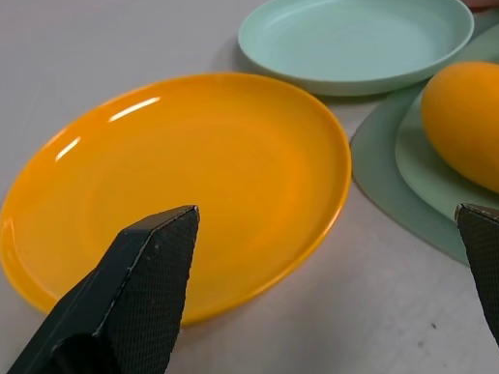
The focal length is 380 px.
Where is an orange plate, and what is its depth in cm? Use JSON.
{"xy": [248, 148], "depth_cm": 24.5}
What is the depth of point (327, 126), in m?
0.226
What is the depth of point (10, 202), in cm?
21.5
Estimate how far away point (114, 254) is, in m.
0.071
